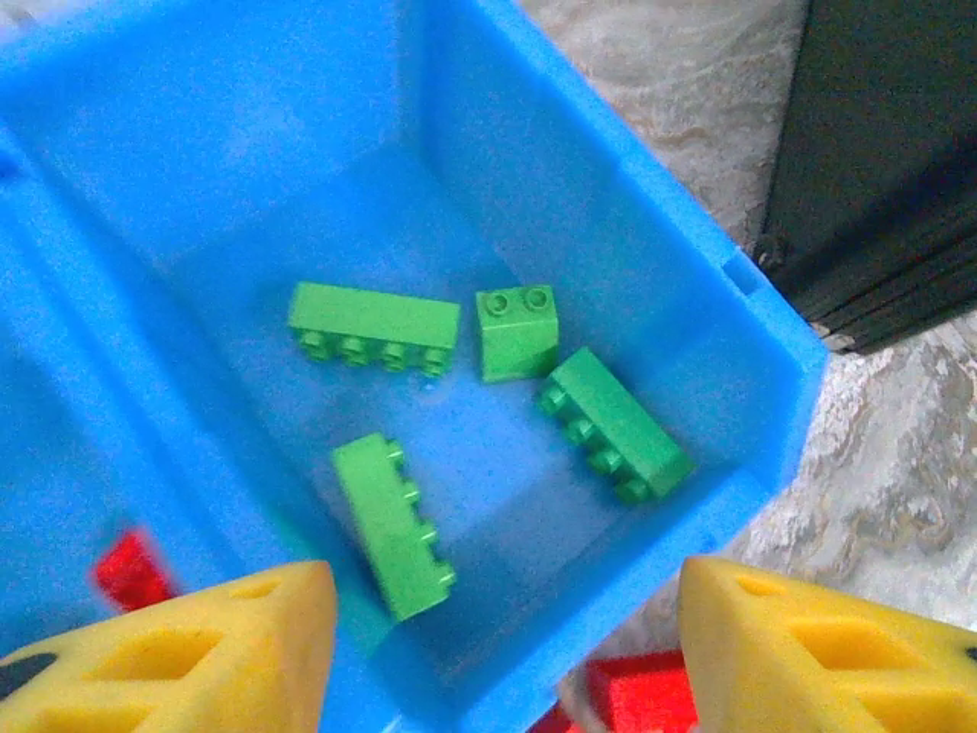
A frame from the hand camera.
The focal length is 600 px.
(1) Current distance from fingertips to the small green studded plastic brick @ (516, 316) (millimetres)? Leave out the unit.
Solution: 156
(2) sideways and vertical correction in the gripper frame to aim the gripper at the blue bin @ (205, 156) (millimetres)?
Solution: 110 left, 47 up
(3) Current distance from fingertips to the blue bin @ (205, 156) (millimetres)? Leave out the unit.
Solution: 200
